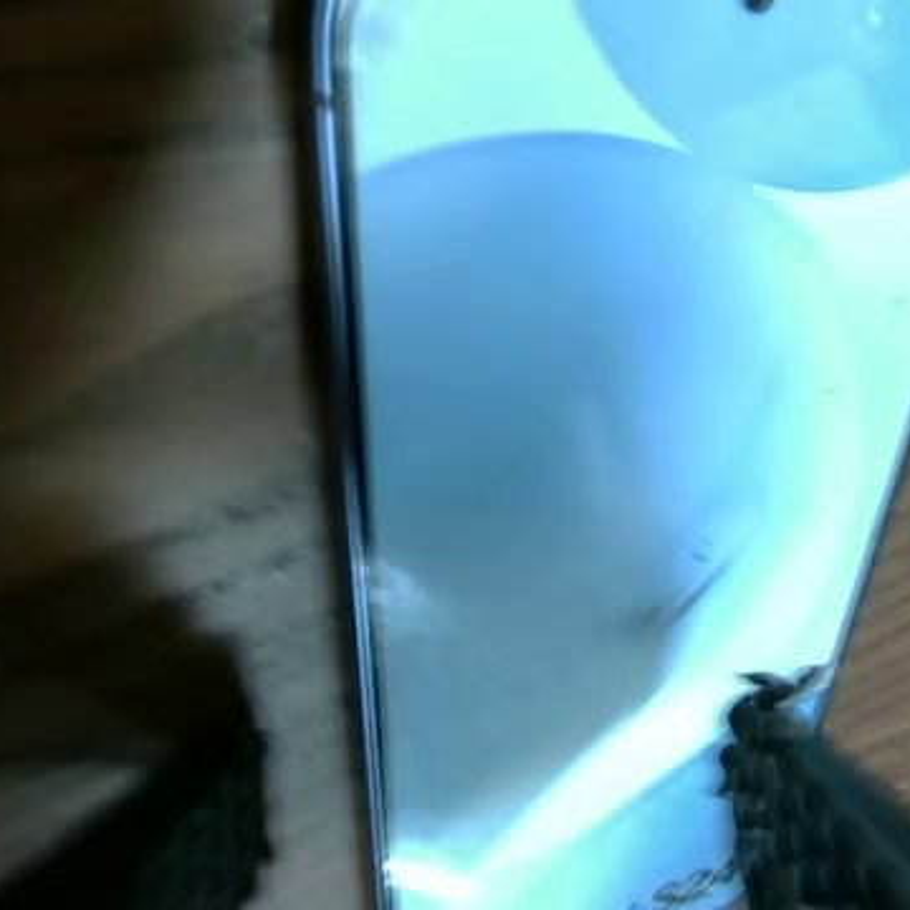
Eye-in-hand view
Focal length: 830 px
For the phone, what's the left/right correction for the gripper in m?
Right: 0.018 m.

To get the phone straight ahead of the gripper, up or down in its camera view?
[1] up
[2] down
1

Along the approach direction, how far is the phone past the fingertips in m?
0.006 m.

